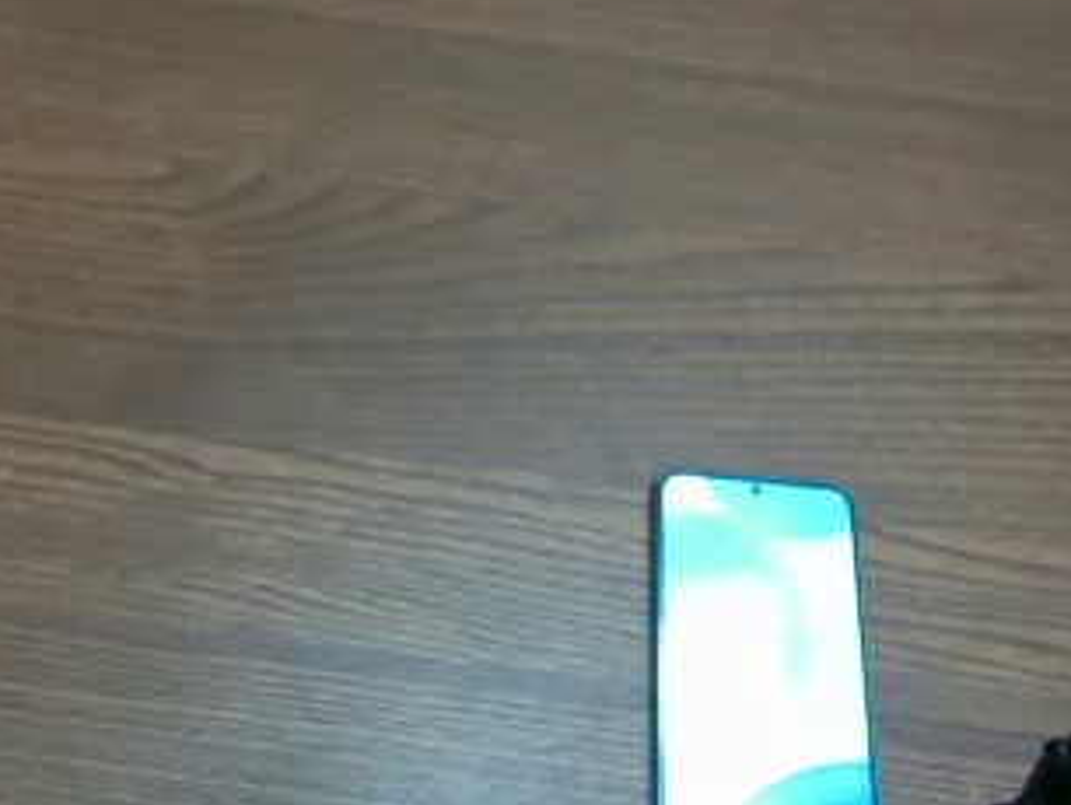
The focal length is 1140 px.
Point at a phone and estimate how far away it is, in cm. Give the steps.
Position in the image: (768, 796)
Edge pixels: (656, 707), (869, 707)
Size in the image = 869 - 656 = 213 px
Physical size: about 7.6 cm
Depth = focal length * physical size / size in the image = 1140 * 7.6 / 213 = 40.7 cm
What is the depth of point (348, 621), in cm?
40.2
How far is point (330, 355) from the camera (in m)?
0.443
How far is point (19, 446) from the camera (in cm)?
41.8
